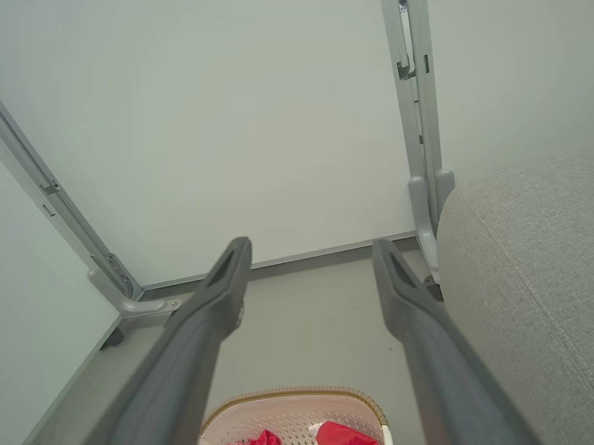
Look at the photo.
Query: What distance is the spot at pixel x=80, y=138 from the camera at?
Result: 79.1 cm
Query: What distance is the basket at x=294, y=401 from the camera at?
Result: 47.6 cm
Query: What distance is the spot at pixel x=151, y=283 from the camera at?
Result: 104.5 cm
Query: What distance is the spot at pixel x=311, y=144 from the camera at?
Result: 73.9 cm
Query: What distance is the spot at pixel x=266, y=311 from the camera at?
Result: 86.4 cm
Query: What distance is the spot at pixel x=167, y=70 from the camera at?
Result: 68.6 cm
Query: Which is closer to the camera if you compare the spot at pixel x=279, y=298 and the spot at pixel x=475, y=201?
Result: the spot at pixel x=475, y=201
